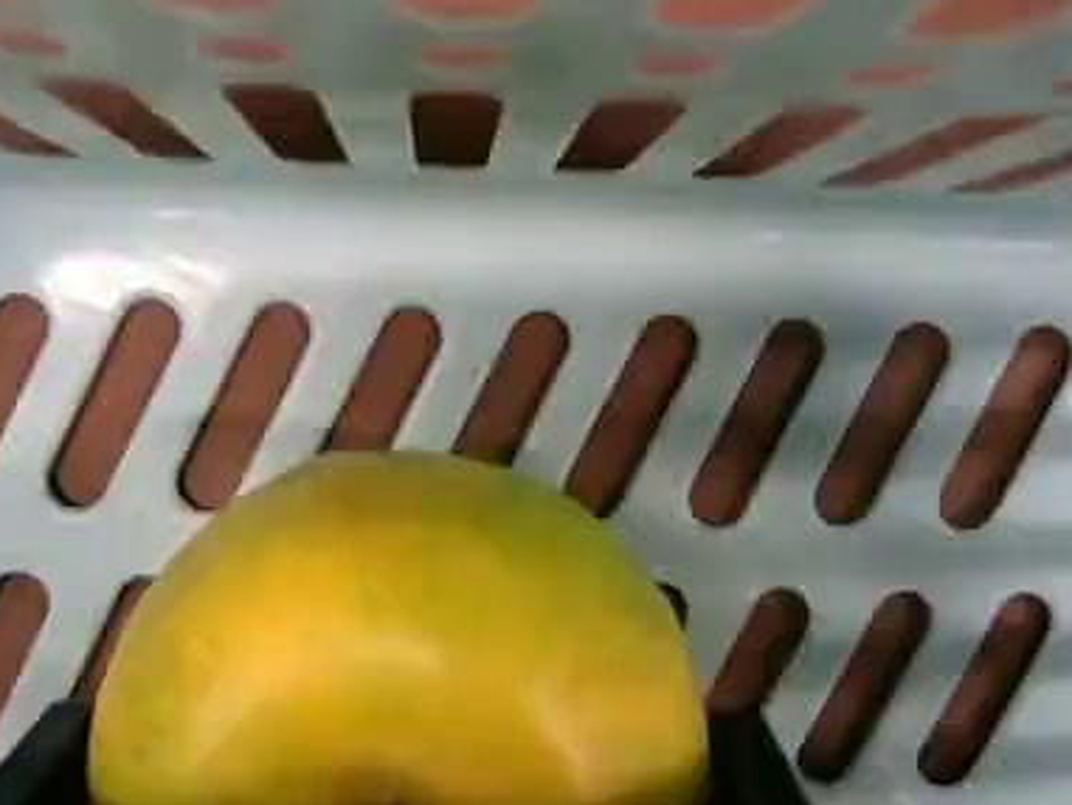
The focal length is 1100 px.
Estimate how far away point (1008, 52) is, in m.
0.091
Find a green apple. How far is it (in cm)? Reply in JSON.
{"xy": [400, 727], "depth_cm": 11.4}
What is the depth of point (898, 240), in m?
0.183
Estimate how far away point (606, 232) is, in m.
0.182
